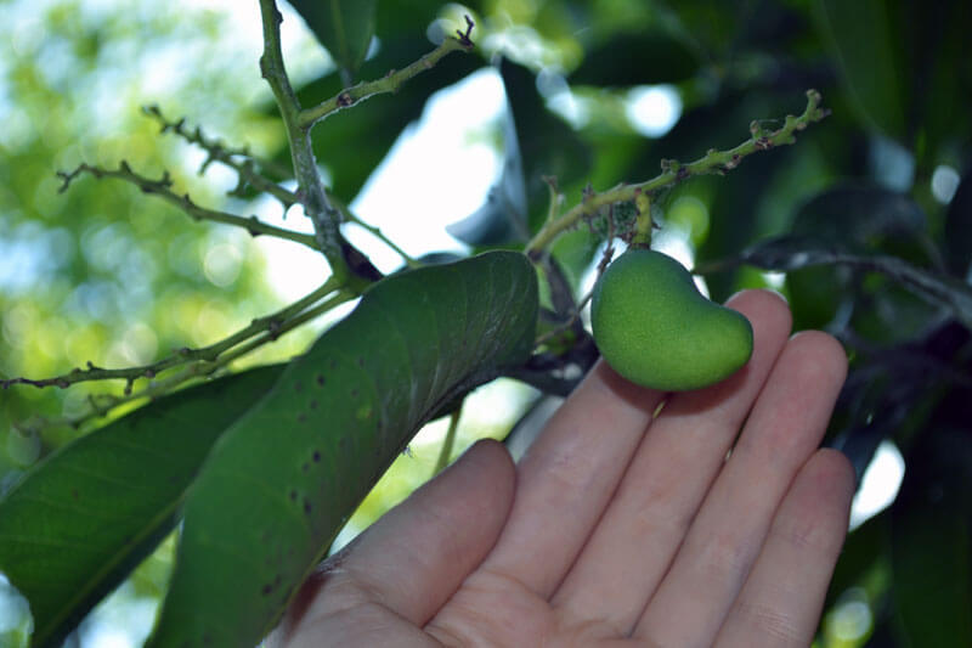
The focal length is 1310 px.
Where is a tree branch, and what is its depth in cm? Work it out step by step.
Pixel: (685, 170)
Edges: (525, 251), (826, 110)
Span in pixels = sqrt((826 - 525)**2 + (251 - 110)**2) = 332 px
Real span ~ 7.5 cm
Depth = focal length * real span / span in pixels = 1310 * 7.5 / 332 = 29.6 cm
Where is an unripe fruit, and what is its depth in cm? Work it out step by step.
Pixel: (665, 325)
Edges: (598, 283), (736, 370)
Span in pixels = sqrt((736 - 598)**2 + (370 - 283)**2) = 163 px
Real span ~ 3.6 cm
Depth = focal length * real span / span in pixels = 1310 * 3.6 / 163 = 28.9 cm
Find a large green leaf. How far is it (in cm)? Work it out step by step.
Pixel: (337, 438)
Edges: (151, 642), (508, 252)
Span in pixels = sqrt((508 - 151)**2 + (642 - 252)**2) = 529 px
Real span ~ 10.1 cm
Depth = focal length * real span / span in pixels = 1310 * 10.1 / 529 = 25.0 cm
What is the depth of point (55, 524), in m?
0.297
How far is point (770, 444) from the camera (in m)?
0.367
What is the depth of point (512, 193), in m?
0.402
